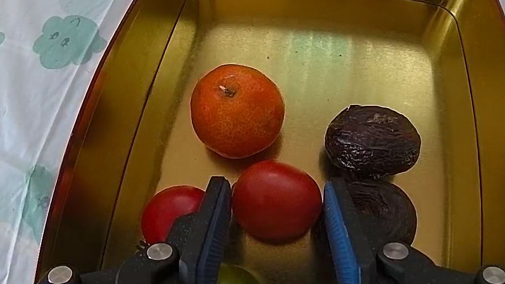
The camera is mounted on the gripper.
[request] Which way would a fan aimed from the round red tomato located at (274, 202) at the wrinkled dark fruit located at (369, 142) push the air, right or left as seen by the camera?
[reply] right
[request] Does moving the wrinkled dark fruit located at (369, 142) rightward, as the camera sees it, eat into the gap between it and the round red tomato located at (274, 202)?
[reply] no
